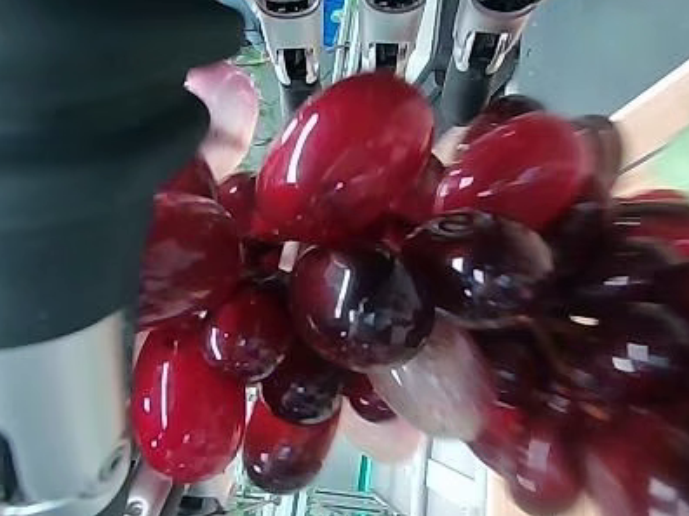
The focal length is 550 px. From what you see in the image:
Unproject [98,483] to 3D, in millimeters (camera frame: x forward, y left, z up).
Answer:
(83, 38, -35)

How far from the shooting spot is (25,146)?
0.05m

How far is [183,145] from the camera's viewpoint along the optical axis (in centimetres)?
6.4

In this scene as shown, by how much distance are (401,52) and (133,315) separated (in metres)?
0.13

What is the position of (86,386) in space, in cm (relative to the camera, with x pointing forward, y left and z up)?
(7.2, 3.5, -1.7)

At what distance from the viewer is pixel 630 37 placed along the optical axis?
24.88 inches

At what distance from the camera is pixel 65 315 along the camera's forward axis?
0.208 feet

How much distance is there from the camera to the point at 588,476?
0.10 m

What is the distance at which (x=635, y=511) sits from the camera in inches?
3.66

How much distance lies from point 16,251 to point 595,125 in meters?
0.11

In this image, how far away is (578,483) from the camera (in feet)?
0.34

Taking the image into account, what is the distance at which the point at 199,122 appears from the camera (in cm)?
6.6

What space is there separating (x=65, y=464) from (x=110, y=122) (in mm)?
52

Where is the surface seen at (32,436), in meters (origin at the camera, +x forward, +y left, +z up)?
(0.072, 0.042, -0.024)

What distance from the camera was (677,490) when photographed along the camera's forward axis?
0.292 feet

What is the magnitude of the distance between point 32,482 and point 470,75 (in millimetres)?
148
